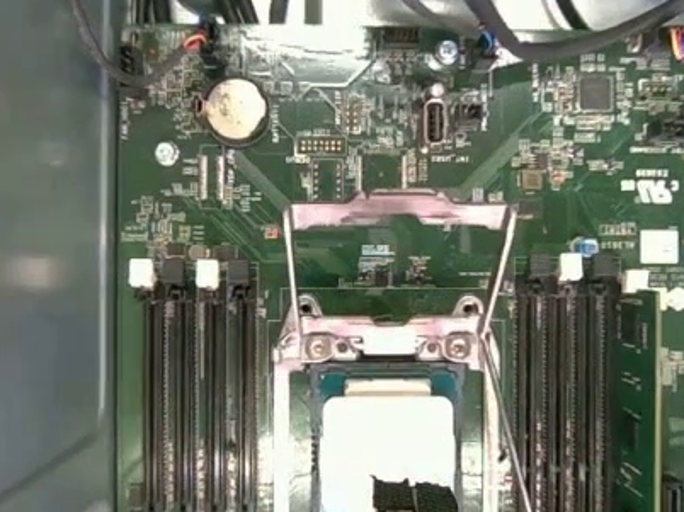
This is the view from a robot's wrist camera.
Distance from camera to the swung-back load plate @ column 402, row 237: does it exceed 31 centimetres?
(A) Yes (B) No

B

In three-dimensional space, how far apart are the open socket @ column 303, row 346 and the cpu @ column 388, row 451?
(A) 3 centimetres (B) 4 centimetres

B

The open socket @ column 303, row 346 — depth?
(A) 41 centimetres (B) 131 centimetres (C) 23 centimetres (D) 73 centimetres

C

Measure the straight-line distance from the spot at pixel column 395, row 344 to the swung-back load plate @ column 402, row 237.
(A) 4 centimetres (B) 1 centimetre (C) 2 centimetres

A

